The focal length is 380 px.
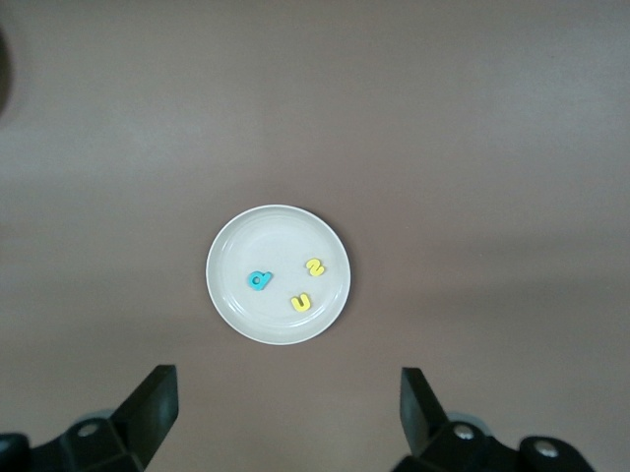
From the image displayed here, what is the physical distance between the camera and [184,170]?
0.53 meters

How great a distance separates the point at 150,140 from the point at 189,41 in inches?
5.56

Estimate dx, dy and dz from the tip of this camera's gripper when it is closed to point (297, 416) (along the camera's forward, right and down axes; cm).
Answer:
(41.6, -1.9, 21.4)

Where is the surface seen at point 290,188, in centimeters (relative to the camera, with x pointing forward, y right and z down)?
(52.3, -3.6, -6.8)

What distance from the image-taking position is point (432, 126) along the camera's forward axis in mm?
496

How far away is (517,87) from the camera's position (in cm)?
48.1

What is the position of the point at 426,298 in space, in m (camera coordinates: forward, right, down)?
(0.535, 0.154, 0.086)

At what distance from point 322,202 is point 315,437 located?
14.24 inches

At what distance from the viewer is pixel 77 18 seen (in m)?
0.51

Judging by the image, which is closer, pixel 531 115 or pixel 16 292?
pixel 531 115

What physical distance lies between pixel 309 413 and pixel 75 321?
0.39 meters

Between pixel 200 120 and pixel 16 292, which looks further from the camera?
pixel 16 292

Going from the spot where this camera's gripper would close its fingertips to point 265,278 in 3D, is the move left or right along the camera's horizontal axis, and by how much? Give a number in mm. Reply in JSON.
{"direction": "left", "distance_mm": 62}

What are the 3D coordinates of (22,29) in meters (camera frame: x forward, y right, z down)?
(0.513, -0.400, -0.283)

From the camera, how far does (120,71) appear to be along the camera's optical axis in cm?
51.2

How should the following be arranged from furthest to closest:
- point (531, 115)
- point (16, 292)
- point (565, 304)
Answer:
point (16, 292) > point (565, 304) > point (531, 115)

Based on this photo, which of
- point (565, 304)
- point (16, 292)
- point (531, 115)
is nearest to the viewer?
point (531, 115)

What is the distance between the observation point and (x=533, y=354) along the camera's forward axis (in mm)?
537

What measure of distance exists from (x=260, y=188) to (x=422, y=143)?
0.741ft

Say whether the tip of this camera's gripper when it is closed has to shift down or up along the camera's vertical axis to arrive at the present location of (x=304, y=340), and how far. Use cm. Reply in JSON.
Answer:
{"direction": "down", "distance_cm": 9.1}

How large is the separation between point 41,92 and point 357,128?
0.44 meters

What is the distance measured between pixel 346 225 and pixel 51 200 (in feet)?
1.41

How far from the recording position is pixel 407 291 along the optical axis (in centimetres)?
53.5

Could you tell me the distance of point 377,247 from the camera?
0.53 metres

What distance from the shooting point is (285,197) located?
1.723 ft

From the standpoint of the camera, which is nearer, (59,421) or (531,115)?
(531,115)

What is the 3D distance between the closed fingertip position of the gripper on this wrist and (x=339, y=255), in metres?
0.36
